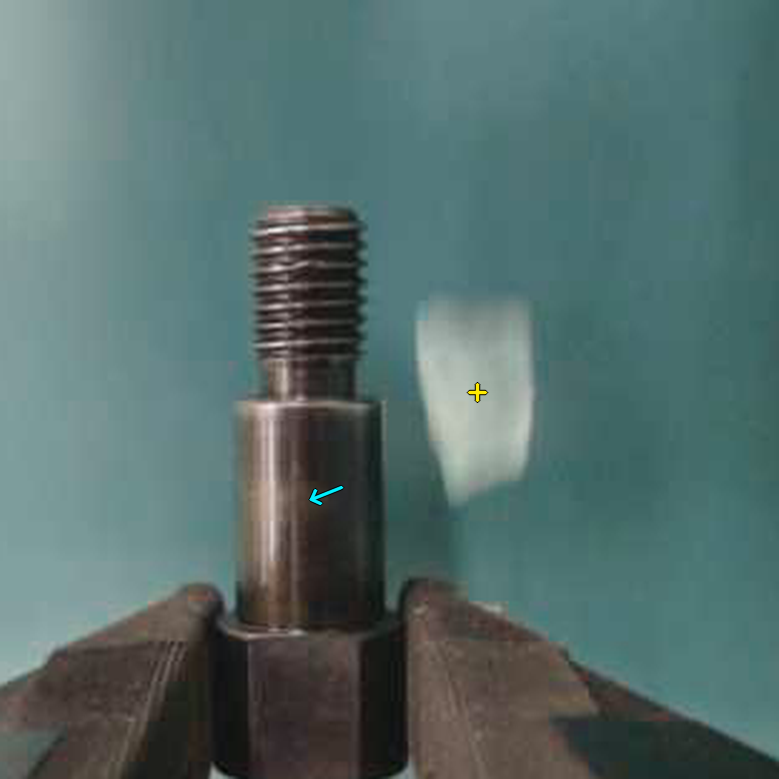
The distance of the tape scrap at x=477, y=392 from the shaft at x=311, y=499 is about 3.3 cm.
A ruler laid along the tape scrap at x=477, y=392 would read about 2.1 cm.
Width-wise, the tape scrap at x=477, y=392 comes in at 1.2 cm.
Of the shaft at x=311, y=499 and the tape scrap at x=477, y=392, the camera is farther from the tape scrap.
